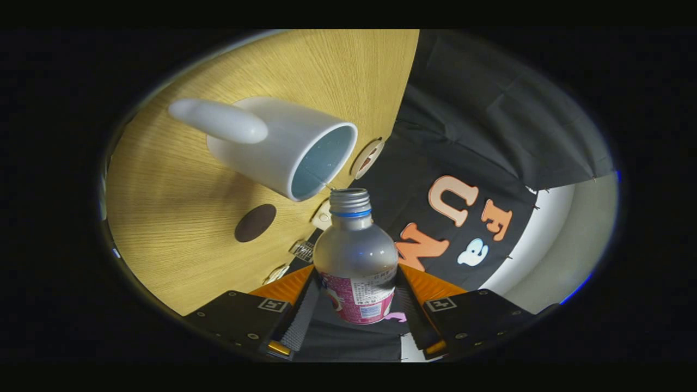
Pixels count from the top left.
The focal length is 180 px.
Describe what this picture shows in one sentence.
A gripper holds a small bottle with a pink label beside a tilted white mug, with a wood-grain surface and a black cloth with colourful letters behind them.
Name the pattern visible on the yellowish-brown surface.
Wood grain
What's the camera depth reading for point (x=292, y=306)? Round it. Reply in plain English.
The camera sees point (x=292, y=306) at a depth of 0.07 metres.
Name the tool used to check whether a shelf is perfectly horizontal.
A spirit level
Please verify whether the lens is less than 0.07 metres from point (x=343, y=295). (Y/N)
N
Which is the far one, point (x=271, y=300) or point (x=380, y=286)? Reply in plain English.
Comparing point (x=271, y=300) with point (x=380, y=286), the object at greater depth is point (x=380, y=286).
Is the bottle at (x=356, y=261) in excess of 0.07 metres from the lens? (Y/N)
Y
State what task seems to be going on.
The gripper seems to be pouring from a bottle into a mug.
